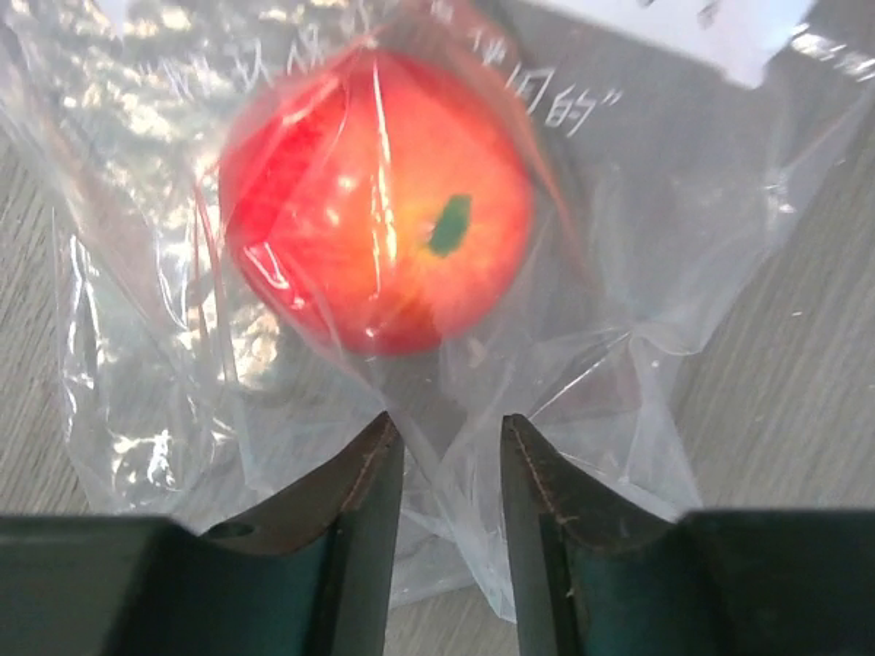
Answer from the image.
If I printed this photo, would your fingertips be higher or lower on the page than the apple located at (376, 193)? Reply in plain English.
In the photo, the fingertips appear lower than the apple located at (376, 193).

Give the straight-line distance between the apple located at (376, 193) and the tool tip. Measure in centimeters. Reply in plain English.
6.3 centimetres in a straight line.

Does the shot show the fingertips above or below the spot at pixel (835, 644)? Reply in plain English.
In the shot, the fingertips are above the spot at pixel (835, 644).

